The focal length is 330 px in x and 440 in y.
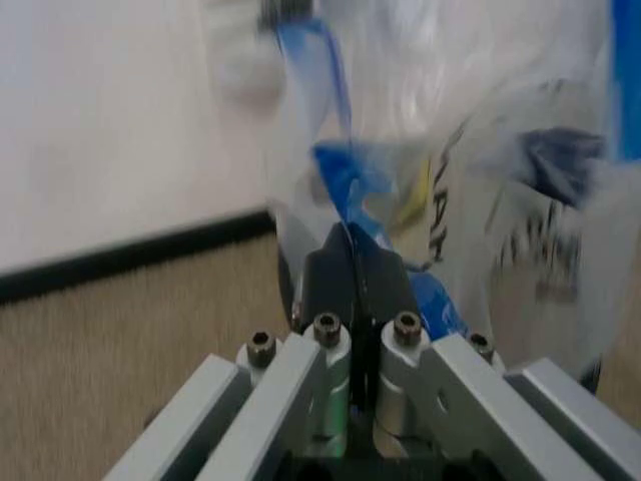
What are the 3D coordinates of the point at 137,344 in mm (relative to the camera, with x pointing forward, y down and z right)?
(493, 114, -277)

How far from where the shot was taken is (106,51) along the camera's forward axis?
0.385m

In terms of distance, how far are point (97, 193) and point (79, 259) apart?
104mm

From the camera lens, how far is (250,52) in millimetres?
412

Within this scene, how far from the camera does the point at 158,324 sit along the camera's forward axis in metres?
0.513

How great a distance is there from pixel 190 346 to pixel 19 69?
32.8cm

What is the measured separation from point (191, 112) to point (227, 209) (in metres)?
0.145

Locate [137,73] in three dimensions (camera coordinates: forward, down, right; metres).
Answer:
(0.408, -0.161, -0.230)

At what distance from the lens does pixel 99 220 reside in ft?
1.626

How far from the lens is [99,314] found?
20.32 inches

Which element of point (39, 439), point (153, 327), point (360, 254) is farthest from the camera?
point (153, 327)

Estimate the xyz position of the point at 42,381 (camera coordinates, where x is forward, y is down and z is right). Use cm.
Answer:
(45.4, 14.5, -38.9)

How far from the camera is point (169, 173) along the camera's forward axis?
49.3cm

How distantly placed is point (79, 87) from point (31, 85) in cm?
4.7

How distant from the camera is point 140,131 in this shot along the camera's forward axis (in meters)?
0.446

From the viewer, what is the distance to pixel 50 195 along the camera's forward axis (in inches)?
17.75

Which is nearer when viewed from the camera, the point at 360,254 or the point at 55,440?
the point at 360,254

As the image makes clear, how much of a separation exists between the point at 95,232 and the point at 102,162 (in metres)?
0.100

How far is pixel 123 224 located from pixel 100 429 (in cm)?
22.4

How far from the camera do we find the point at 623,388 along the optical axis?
1.573ft

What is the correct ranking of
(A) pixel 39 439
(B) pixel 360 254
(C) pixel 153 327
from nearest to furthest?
1. (B) pixel 360 254
2. (A) pixel 39 439
3. (C) pixel 153 327

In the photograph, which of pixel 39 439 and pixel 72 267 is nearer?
pixel 39 439

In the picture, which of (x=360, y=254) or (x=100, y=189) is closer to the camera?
(x=360, y=254)
